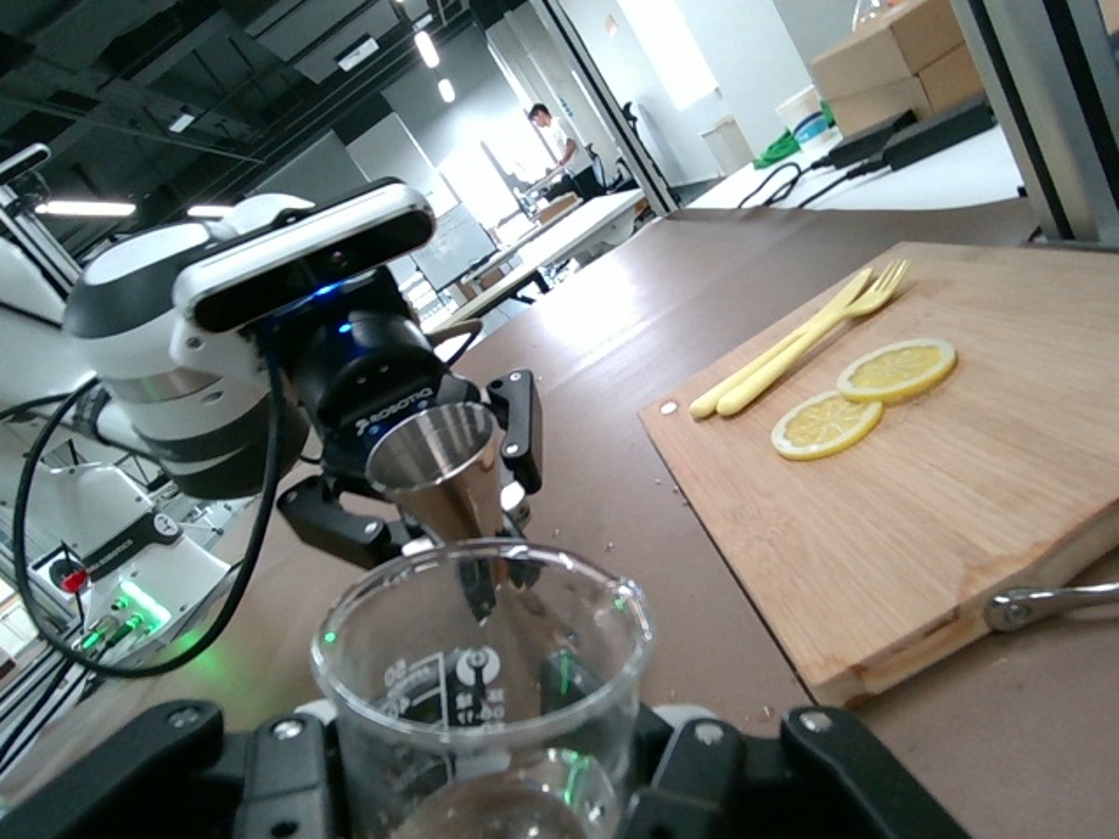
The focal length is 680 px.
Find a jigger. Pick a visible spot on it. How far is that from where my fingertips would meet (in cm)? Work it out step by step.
Where the fingertips would meet: at (519, 669), depth ≈ 16.4 cm
Jigger: at (437, 464), depth ≈ 23.3 cm
Ahead = object depth − fingertip depth = 23.3 − 16.4 = 6.9 cm
Right of the fingertips ≈ -3.2 cm
Down from the fingertips ≈ -4.5 cm
Total distance = √(ahead² + right² + down²) = √(6.9² + (-3.2)² + (-4.5)²) = 8.8 cm
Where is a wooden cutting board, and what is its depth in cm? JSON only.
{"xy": [871, 551], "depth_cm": 25.9}
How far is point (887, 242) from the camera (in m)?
0.578
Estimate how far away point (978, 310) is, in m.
0.363
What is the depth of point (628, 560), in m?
0.396
